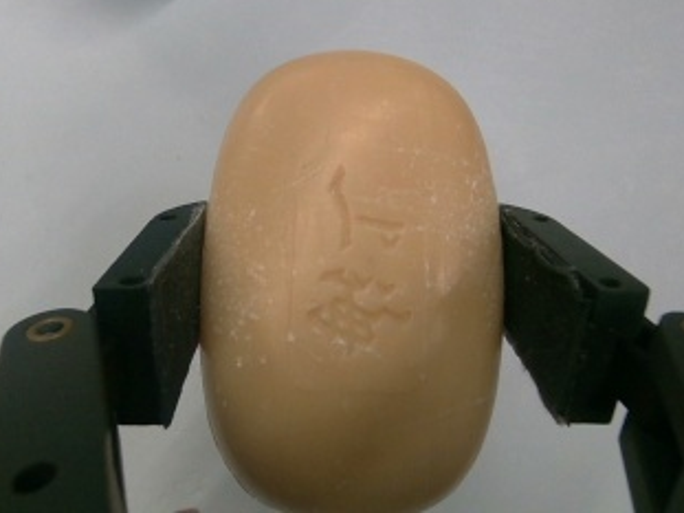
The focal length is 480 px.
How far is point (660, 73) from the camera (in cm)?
19.8
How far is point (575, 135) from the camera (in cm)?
19.1
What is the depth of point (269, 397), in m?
0.08
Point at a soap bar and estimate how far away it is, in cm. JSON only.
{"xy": [352, 276], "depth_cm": 8.2}
